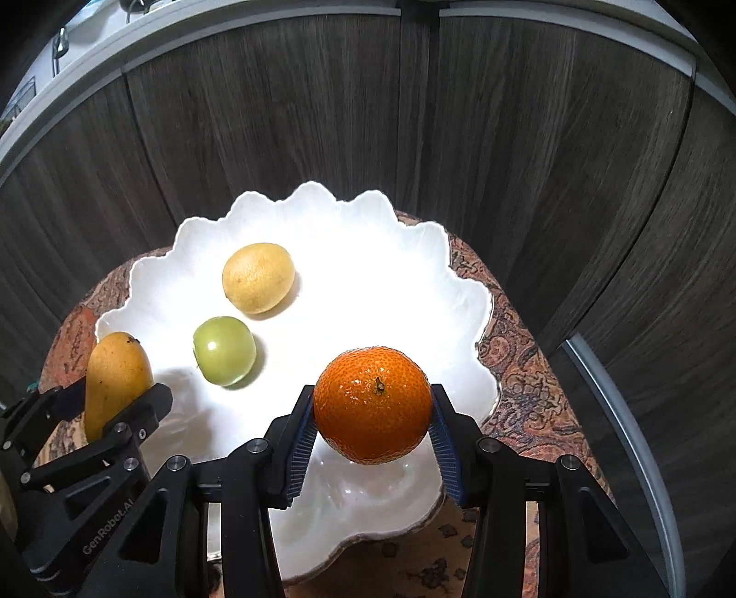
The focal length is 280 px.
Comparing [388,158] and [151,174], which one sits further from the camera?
[388,158]

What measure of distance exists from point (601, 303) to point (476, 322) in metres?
0.196

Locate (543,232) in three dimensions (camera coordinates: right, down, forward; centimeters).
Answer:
(19.4, -9.6, 27.0)

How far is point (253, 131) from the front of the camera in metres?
0.319

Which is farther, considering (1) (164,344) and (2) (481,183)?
(2) (481,183)

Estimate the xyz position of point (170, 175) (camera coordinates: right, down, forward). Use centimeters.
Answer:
(-30.2, -21.1, 30.6)

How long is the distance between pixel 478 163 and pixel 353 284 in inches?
10.21

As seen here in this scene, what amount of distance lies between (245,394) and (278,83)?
1.279 ft

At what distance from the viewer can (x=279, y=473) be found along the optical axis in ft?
0.218

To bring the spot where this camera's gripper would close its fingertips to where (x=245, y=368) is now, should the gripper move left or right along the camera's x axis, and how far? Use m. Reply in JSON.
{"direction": "left", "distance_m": 0.086}

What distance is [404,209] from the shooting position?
1.777 feet

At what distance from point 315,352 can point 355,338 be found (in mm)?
32

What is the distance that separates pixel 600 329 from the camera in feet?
0.776

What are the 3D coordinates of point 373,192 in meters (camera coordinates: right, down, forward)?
(0.001, -0.100, 0.215)

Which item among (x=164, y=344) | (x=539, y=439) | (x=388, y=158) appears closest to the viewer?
(x=539, y=439)

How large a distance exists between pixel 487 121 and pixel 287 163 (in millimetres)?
299

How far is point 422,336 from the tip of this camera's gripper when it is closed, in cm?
7.1

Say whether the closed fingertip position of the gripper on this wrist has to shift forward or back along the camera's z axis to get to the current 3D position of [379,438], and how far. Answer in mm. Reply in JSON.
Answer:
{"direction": "back", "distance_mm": 40}

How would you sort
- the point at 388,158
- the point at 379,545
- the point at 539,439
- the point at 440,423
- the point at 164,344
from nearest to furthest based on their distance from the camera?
the point at 440,423, the point at 379,545, the point at 539,439, the point at 164,344, the point at 388,158

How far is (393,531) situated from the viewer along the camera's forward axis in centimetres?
9.0

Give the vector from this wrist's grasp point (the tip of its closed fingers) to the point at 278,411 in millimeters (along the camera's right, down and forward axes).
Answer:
(-66, 28, 49)

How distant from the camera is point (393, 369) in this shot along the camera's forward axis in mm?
99

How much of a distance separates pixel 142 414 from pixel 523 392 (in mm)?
243

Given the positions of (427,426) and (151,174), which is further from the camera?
(151,174)

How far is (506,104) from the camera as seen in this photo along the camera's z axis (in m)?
0.231

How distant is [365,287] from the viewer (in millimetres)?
226

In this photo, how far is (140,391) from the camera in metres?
0.106
